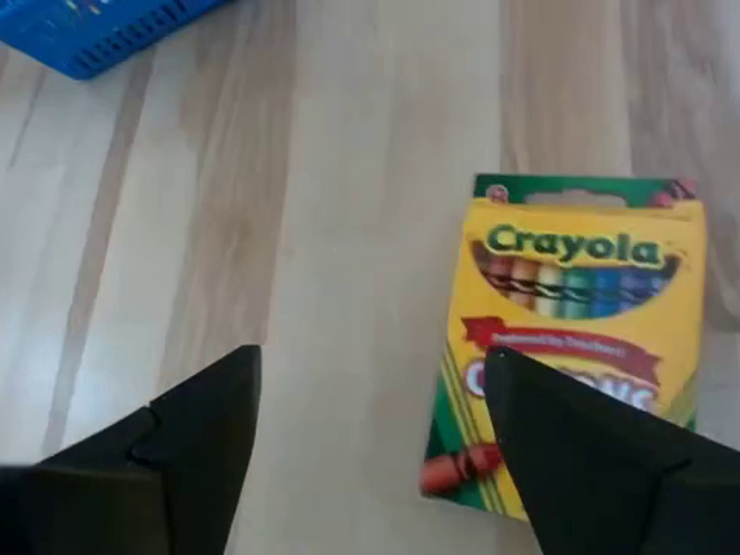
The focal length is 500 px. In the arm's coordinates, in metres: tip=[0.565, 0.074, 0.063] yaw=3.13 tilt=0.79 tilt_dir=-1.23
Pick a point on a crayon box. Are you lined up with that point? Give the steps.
Crayon box: at (577, 290)
Going straight down, the gripper lands at: (424, 404)
Error right in the image: about 0.051 m
Error up in the image: about 0.031 m
Image right, in the arm's axes = (cos(yaw), sin(yaw)) = (cos(3.13), sin(3.13)) = (-1.000, 0.012)
Image up, in the arm's axes = (-sin(yaw), cos(yaw)) = (-0.012, -1.000)
Move = error right * image right + error up * image up = 0.051 * (-1.000, 0.012) + 0.031 * (-0.012, -1.000) = (-0.051, -0.030) m
New position = tip + move = (0.565, 0.074) + (-0.051, -0.030) = (0.514, 0.044) m
Length of the move = sqrt((-0.051)^2 + (-0.030)^2) = 0.059 m
Lined up (within 0.02 m)? 0.059 >= 0.02, so no
